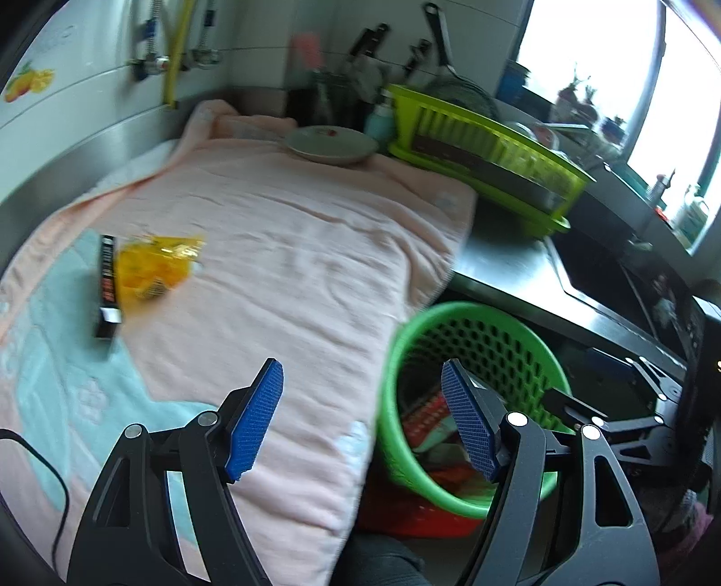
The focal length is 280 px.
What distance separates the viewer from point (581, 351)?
1.192 feet

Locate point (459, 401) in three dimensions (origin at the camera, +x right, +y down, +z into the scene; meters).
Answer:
(0.036, 0.041, 0.093)

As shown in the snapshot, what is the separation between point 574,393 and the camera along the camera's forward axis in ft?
1.384

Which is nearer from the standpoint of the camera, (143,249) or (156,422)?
(156,422)

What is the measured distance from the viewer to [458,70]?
52.7 cm

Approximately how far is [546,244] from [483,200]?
0.548 feet

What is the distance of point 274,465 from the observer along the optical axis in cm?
15.0

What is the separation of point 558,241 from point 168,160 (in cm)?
86.0

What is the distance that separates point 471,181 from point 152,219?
50.6 cm

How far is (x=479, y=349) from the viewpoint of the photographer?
38.9 cm

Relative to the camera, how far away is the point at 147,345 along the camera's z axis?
0.180 m

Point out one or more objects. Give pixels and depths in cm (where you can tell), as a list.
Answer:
- dark sink (600, 266): 56.5 cm
- slim black box (107, 289)
- shallow grey dish (334, 144): 51.2 cm
- green perforated basket (487, 336): 37.0 cm
- lime-green dish rack (487, 149): 40.1 cm
- crumpled yellow wrapper (151, 266): 18.8 cm

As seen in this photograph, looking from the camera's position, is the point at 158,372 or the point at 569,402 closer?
the point at 569,402

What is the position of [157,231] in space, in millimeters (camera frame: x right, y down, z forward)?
(-252, -73, 268)

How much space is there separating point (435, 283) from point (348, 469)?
23.6cm

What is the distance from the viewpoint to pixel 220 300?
0.753ft

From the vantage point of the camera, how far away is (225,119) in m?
0.473

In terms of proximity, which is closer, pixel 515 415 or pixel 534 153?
pixel 515 415
